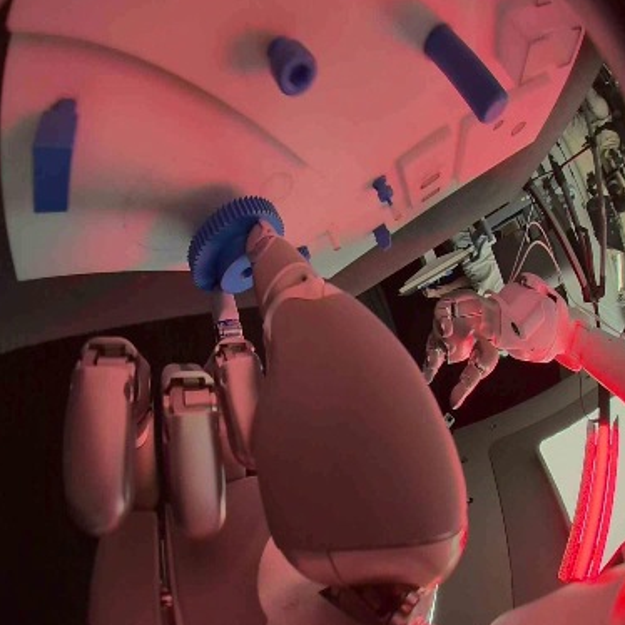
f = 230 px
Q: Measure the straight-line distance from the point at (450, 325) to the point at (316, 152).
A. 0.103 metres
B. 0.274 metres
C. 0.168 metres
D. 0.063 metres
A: B.
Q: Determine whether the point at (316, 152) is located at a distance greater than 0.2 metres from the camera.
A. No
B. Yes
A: A.
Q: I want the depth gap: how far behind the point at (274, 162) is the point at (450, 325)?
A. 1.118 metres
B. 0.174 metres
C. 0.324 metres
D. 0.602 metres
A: B.
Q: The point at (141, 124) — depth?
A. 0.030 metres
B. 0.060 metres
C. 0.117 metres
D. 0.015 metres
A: B.
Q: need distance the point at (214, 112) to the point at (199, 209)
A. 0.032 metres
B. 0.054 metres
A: B.
